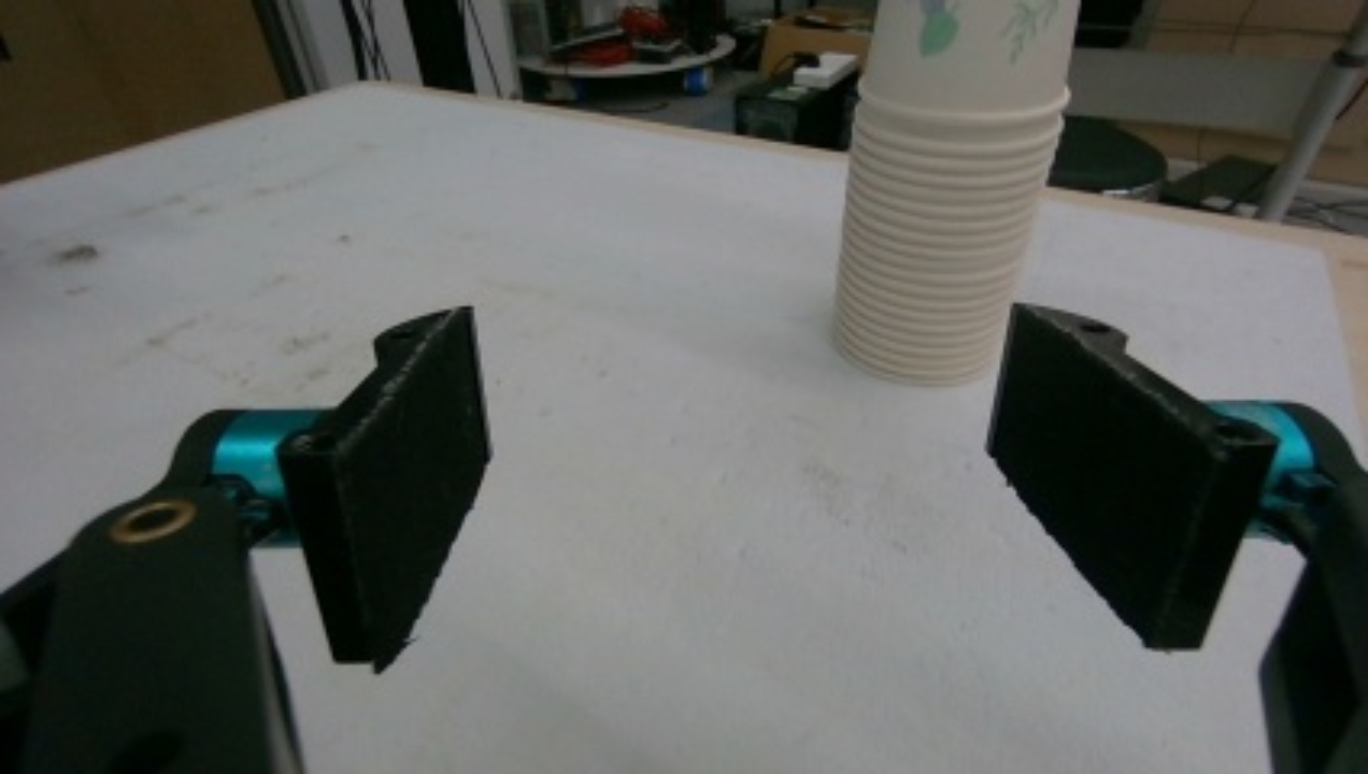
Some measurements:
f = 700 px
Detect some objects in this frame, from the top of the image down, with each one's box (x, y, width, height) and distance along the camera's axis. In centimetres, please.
- stack of paper cups: [836, 0, 242, 384], 22.6 cm
- green round stool: [1049, 116, 119, 84], 105.9 cm

